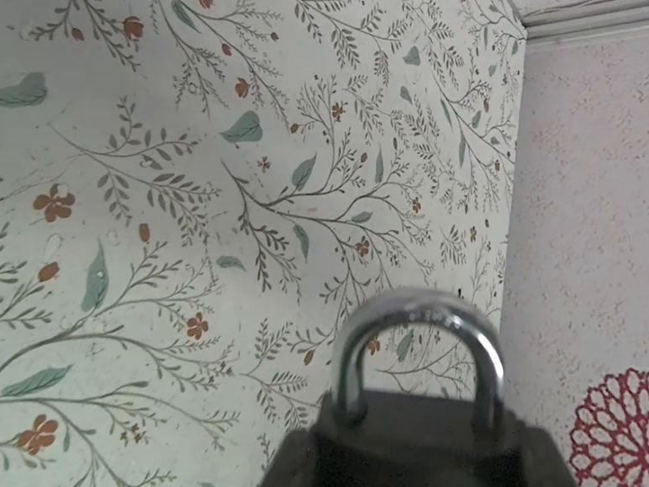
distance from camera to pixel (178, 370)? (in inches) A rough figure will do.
14 inches
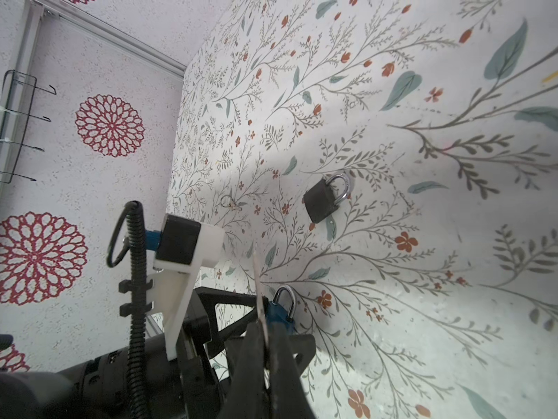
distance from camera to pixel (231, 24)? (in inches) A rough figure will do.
19 inches
